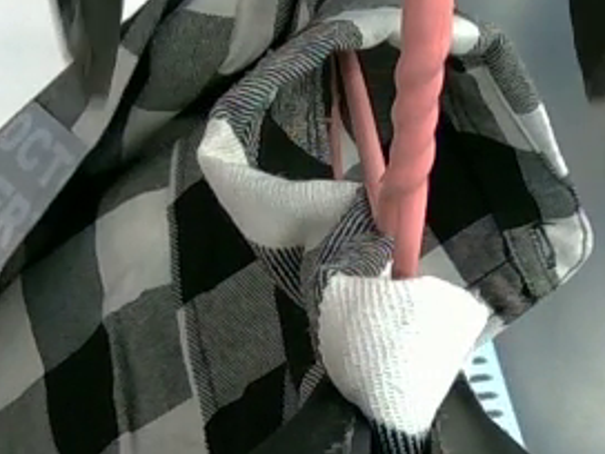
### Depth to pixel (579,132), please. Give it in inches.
25 inches.

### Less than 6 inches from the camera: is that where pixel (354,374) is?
Yes.

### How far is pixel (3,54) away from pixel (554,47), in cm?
40 centimetres.

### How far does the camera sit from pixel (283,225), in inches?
6 inches.

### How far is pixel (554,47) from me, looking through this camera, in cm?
67 centimetres.

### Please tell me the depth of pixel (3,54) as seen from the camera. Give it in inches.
21 inches.

